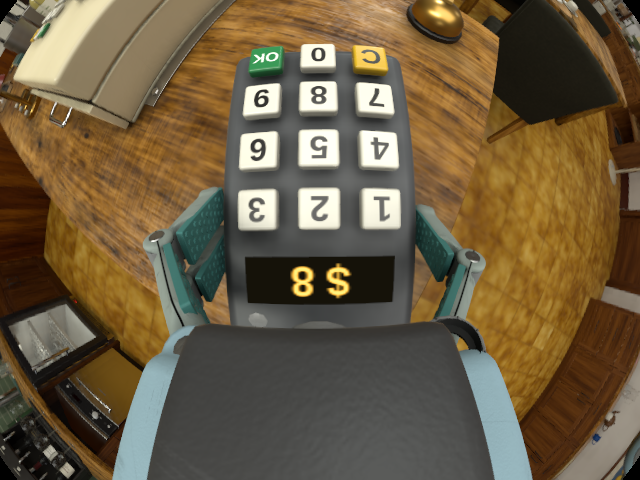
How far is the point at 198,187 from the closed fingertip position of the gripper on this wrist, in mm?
173

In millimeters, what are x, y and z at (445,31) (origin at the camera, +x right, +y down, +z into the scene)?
(170, -282, 191)

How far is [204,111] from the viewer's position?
0.222 meters

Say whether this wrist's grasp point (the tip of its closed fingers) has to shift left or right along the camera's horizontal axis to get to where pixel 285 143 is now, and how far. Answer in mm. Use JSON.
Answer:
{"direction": "left", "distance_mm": 18}

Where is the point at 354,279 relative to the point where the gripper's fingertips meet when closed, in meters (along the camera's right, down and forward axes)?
(0.018, 0.031, -0.012)

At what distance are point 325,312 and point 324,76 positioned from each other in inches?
5.34

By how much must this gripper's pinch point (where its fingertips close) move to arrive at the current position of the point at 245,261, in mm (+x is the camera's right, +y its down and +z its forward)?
(-40, 22, -13)

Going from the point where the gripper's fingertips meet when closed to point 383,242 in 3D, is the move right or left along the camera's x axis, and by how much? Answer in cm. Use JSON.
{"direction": "right", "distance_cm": 3.4}

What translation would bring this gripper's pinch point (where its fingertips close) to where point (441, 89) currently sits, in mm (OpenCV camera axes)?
(152, -178, 89)

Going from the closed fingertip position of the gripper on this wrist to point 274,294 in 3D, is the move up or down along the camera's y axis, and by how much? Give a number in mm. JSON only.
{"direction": "down", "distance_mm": 40}

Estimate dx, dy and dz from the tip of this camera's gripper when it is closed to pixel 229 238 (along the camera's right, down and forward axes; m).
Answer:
(-0.049, 0.010, -0.012)

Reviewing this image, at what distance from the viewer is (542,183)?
111.6 centimetres

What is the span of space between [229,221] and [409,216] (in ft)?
0.320

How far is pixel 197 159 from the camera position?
22.7cm

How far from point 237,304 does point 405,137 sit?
0.437 ft

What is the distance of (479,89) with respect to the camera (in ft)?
0.722

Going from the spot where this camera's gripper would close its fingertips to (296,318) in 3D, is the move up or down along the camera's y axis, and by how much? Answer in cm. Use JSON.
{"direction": "down", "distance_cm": 5.4}

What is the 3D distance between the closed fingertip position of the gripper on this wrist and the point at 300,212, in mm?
26

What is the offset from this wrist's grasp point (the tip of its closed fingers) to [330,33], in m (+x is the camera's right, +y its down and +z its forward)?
(0.014, -0.252, 0.081)

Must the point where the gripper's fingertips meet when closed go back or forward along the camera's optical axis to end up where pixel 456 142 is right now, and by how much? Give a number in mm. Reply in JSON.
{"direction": "forward", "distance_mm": 95}
